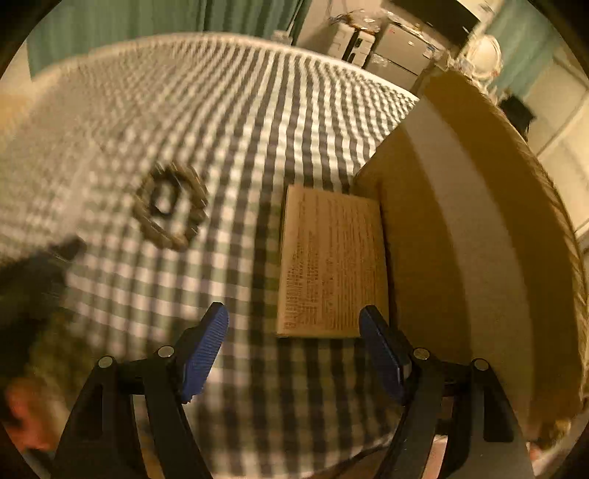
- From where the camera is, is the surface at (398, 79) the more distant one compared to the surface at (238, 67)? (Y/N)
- Y
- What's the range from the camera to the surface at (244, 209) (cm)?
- ~17.9 cm
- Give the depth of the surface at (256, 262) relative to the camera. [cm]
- ~16.7 cm
